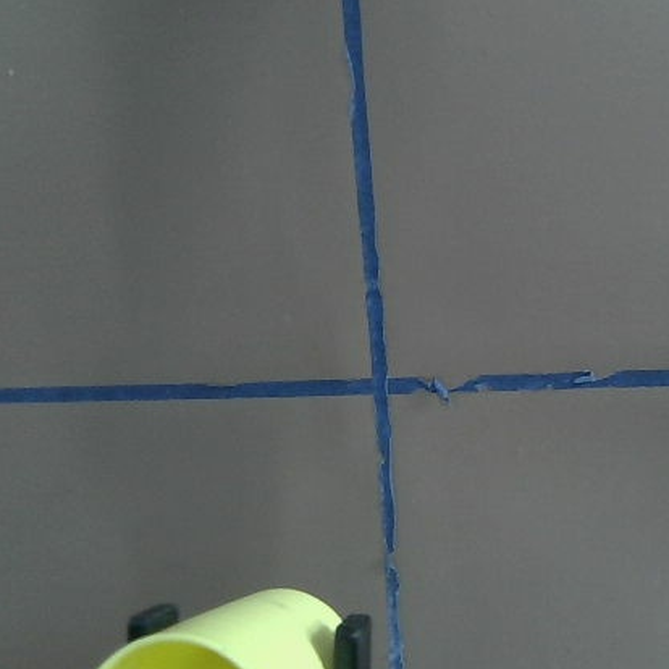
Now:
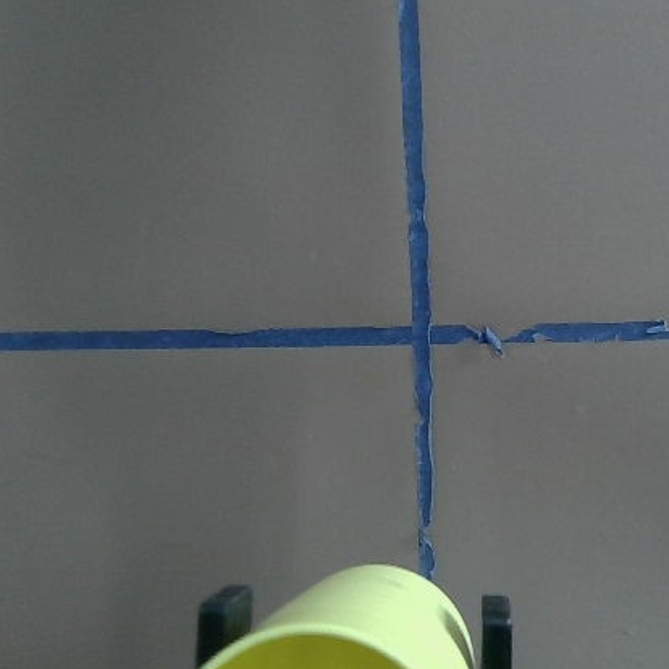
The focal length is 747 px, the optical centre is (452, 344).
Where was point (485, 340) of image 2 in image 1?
[434, 390]
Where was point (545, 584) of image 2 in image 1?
[495, 605]
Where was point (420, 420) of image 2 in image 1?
[382, 460]
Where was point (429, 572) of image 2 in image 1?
[394, 593]
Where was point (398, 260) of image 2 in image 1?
[358, 323]
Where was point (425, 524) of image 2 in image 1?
[390, 550]
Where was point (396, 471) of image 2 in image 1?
[362, 504]
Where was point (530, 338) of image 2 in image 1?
[474, 388]
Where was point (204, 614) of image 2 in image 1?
[132, 626]
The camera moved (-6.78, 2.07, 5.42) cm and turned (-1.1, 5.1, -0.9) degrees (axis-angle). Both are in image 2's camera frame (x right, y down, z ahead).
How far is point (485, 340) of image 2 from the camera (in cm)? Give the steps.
In image 1: (434, 390)
Lens distortion: small
Corrected for the turn = (434, 390) rotated by (1.1, -5.1, 0.9) degrees = (367, 375)
Parallax in x = 367 - 485 = -118 px
Pixels from centre = 367 - 452 = -85 px
Depth = (focal length * move right - pixels from centre * move ahead) / parallax = (747 * (-6.78) - (-85) * 5.42) / (-118) = (-5064.66 - (-460.7)) / (-118) = -4603.96 / (-118) = 39.0 cm
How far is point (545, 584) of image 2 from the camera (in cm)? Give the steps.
In image 1: (495, 605)
Lens distortion: small
Corrected for the turn = (495, 605) rotated by (1.1, -5.1, 0.9) degrees = (424, 589)
Parallax in x = 424 - 545 = -121 px
Pixels from centre = 424 - 452 = -28 px
Depth = (focal length * move right - pixels from centre * move ahead) / parallax = (747 * (-6.78) - (-28) * 5.42) / (-121) = (-5064.66 - (-151.76)) / (-121) = -4912.9 / (-121) = 40.6 cm
